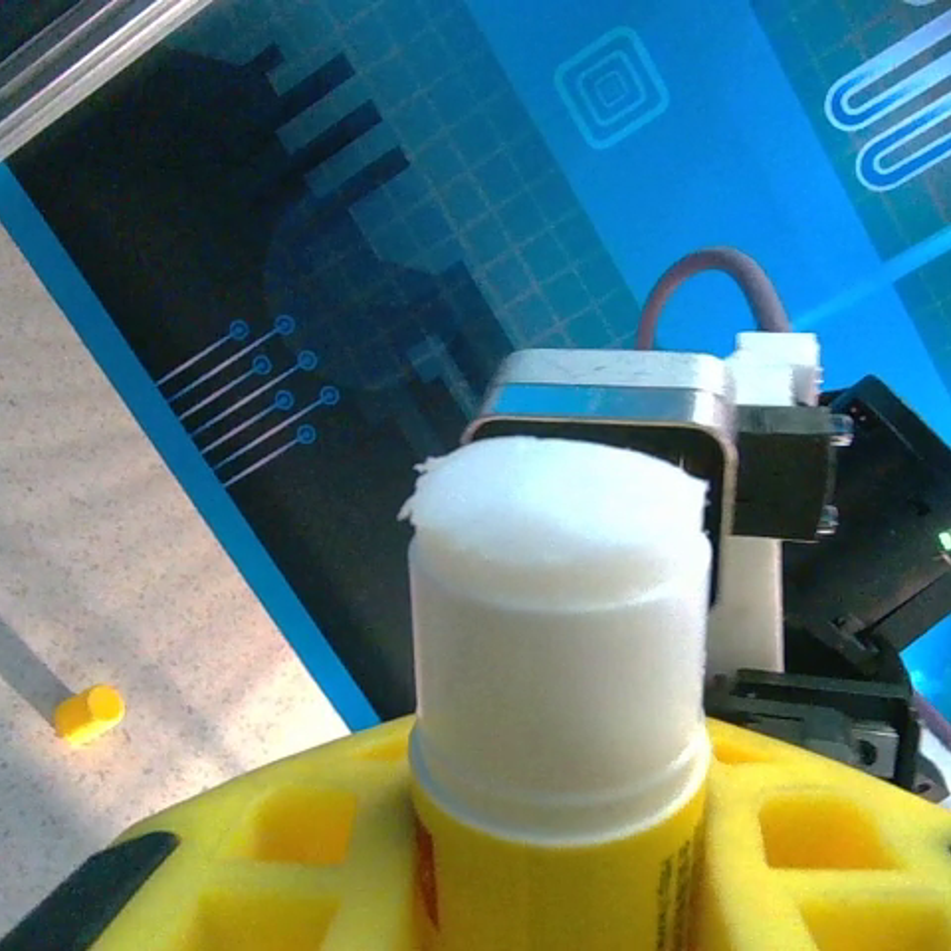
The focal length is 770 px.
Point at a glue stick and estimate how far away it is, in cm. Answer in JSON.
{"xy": [557, 549], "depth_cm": 5.0}
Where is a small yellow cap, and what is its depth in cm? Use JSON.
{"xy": [86, 714], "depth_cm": 42.8}
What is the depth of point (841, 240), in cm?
63.6
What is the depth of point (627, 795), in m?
0.054
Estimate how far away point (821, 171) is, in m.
0.625
